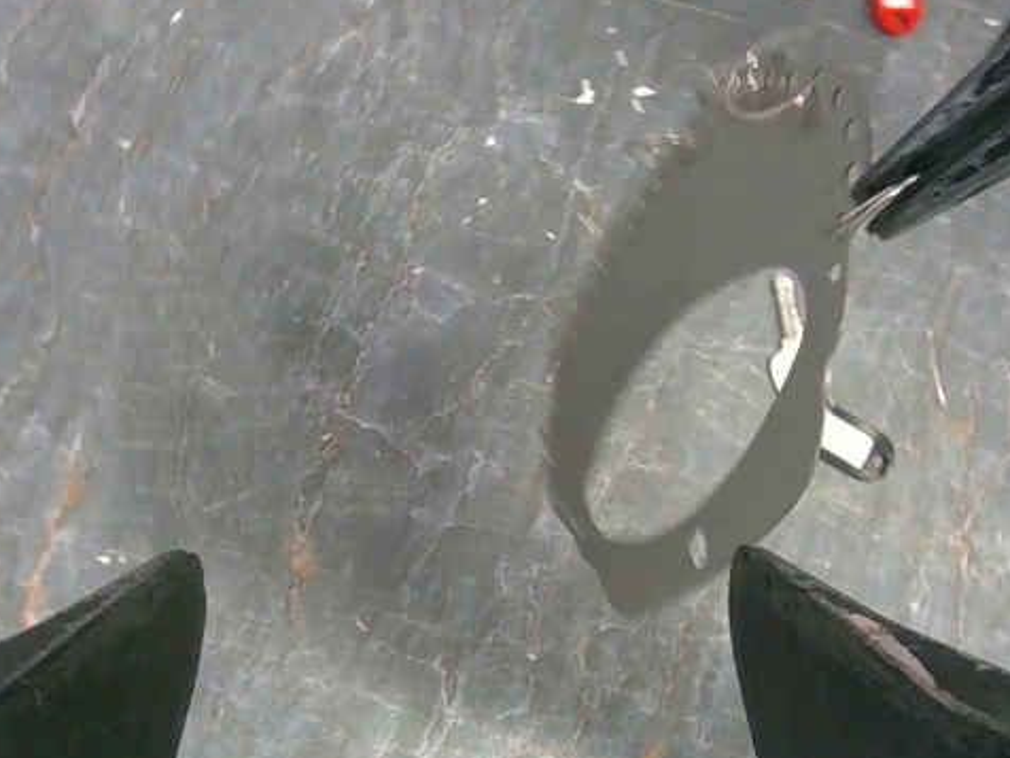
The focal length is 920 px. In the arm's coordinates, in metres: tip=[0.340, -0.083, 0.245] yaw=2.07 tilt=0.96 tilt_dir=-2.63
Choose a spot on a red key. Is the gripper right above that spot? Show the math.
Red key: pixel (892, 3)
Going straight down, the gripper lands at: (475, 539)
Offset right in the image ≈ 0.182 m
Offset up in the image ≈ 0.229 m
Image right, in the arm's axes = (cos(yaw), sin(yaw)) = (cos(2.07), sin(2.07)) = (-0.479, 0.878)
Image up, in the arm's axes = (-sin(yaw), cos(yaw)) = (-0.878, -0.479)
Move = offset right × image right + offset up × image up = 0.182 × (-0.479, 0.878) + 0.229 × (-0.878, -0.479) = (-0.288, 0.050) m
Goal = tip + move = (0.340, -0.083) + (-0.288, 0.050) = (0.052, -0.033) m
Distance to move = √((-0.288)² + 0.050²) = 0.292 m
Lined up (within 0.02 m)? 0.292 ≥ 0.02, so no
